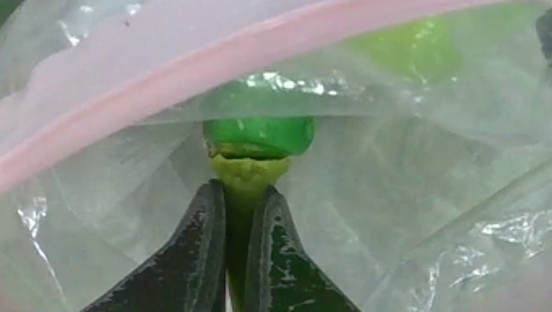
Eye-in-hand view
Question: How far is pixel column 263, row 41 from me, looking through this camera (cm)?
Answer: Pixel column 263, row 41 sits about 9.1 centimeters away.

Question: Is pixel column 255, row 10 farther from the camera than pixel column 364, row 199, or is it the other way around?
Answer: Pixel column 364, row 199 lies farther out.

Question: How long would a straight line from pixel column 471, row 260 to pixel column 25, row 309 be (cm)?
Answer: Around 14.1 centimeters.

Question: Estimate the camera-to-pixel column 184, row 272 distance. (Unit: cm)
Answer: About 9.7 centimeters.

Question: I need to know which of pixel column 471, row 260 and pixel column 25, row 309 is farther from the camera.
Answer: That's pixel column 471, row 260.

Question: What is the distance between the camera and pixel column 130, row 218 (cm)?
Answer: 20.6 centimeters from the camera.

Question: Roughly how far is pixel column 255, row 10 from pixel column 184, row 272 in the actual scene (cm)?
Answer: Roughly 3.7 centimeters.

